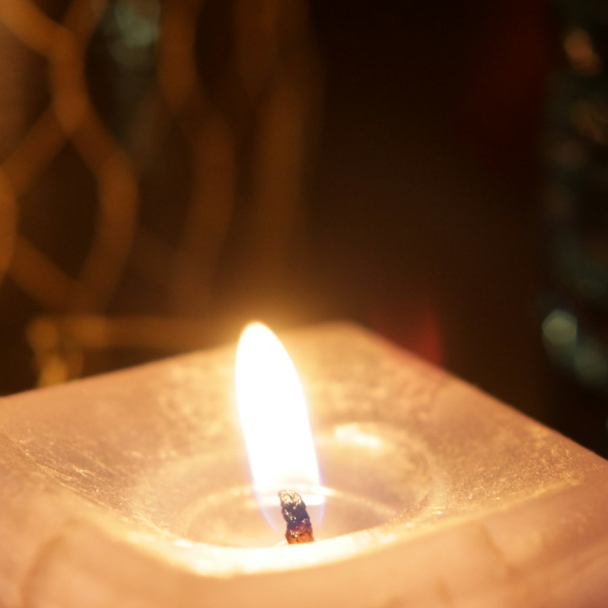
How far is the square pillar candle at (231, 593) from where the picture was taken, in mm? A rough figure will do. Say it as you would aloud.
One hundred seventy-seven millimetres
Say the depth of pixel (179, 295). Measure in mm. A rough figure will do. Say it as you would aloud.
Three hundred millimetres
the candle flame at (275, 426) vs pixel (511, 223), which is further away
Pixel (511, 223)
